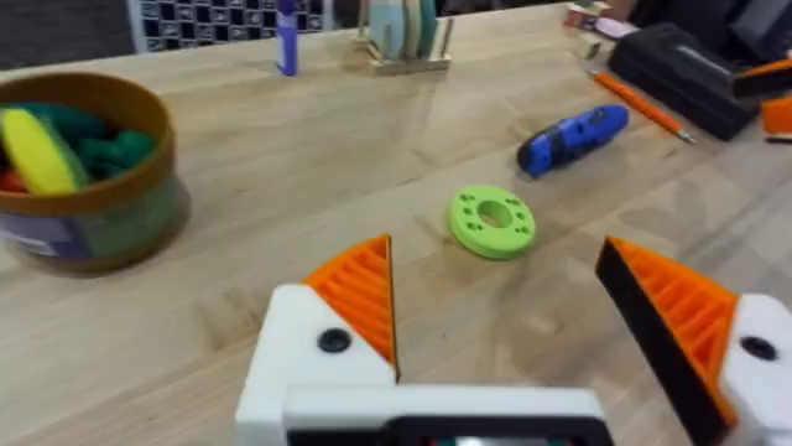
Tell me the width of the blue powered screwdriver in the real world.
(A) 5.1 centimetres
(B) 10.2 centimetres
(A) 5.1 centimetres
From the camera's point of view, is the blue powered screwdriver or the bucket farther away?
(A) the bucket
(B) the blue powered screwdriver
(B) the blue powered screwdriver
